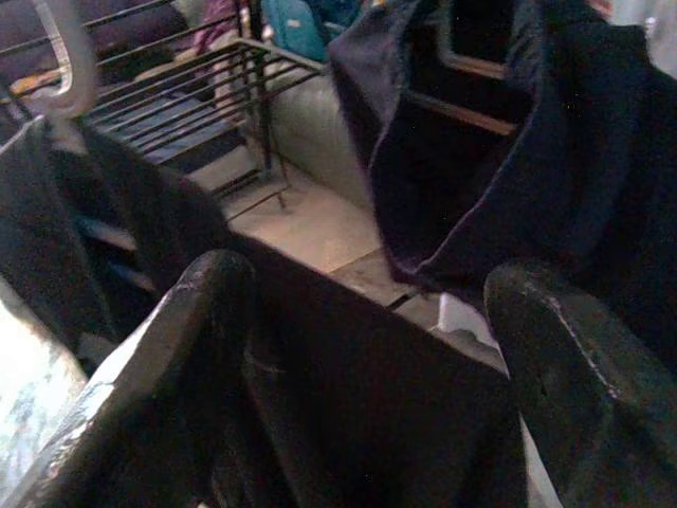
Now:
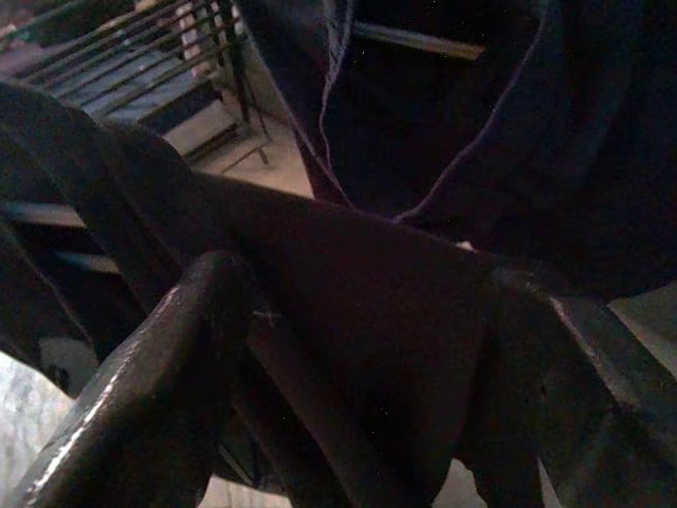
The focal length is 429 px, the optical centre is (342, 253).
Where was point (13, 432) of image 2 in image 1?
[8, 455]
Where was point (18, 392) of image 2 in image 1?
[19, 414]
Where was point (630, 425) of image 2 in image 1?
on the gripper
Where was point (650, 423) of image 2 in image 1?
on the gripper
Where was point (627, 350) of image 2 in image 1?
on the gripper
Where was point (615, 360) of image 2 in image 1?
on the gripper
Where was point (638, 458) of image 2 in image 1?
on the gripper
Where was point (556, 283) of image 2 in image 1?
on the gripper
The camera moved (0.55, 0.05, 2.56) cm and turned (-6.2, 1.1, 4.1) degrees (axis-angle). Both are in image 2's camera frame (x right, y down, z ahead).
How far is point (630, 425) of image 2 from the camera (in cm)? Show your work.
Same point in image 1: it moves with the camera, so can't triangulate
Depth by eye ≈ 5.6 cm
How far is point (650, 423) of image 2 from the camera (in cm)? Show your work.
Same point in image 1: it moves with the camera, so can't triangulate
Depth by eye ≈ 5.4 cm
